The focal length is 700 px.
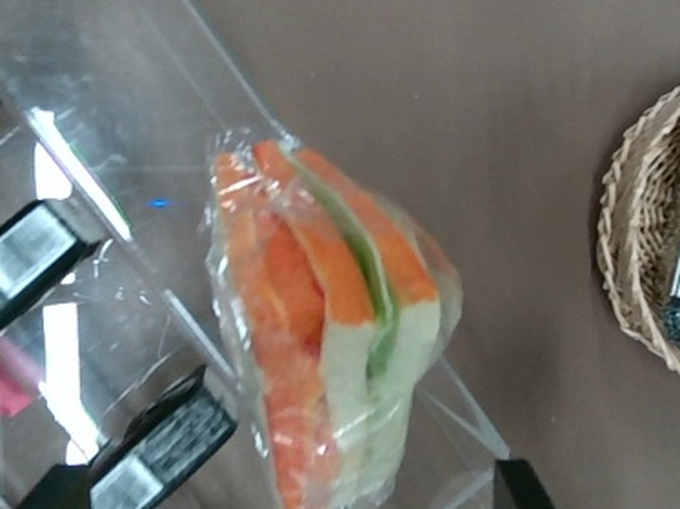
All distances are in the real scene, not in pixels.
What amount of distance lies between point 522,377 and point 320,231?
12.24 inches

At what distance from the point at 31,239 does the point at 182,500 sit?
227 millimetres

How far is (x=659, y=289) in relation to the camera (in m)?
0.453

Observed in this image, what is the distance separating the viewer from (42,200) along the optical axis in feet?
0.875

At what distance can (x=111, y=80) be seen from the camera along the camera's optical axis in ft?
0.856

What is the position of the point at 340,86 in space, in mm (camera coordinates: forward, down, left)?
(425, -103, 0)

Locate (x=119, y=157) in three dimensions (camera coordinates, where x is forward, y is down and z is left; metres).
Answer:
(0.265, -0.037, 0.084)

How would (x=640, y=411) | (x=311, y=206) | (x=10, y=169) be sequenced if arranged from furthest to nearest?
(x=640, y=411) > (x=10, y=169) > (x=311, y=206)

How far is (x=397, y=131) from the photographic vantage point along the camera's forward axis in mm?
435

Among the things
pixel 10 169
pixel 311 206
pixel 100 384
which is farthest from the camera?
pixel 100 384

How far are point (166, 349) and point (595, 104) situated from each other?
0.316 metres

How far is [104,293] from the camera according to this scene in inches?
16.06

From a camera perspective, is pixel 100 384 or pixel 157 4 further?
pixel 100 384

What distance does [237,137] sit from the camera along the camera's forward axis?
0.272m

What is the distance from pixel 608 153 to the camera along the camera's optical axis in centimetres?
46.4

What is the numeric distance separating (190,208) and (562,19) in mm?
299

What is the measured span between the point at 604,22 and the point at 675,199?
12.5 cm

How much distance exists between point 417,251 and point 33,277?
0.159m

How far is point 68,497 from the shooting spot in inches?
5.06

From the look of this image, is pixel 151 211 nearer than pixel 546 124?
Yes

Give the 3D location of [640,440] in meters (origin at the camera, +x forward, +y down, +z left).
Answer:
(0.493, 0.130, -0.211)

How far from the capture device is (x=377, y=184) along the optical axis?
43.6cm

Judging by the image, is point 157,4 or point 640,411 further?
point 640,411
